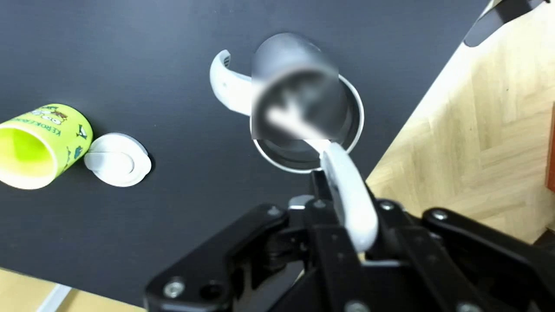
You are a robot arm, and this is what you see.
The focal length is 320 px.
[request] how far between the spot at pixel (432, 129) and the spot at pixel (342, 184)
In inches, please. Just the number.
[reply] 51.5
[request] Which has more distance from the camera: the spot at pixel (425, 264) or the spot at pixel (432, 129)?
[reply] spot at pixel (432, 129)
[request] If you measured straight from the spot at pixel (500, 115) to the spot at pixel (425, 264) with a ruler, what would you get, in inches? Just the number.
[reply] 58.3
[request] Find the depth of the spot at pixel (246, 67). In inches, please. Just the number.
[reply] 17.3
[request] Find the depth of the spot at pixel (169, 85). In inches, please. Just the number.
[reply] 17.5
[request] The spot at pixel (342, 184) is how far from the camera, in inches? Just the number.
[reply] 5.4
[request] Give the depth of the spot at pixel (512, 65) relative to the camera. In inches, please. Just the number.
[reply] 47.2
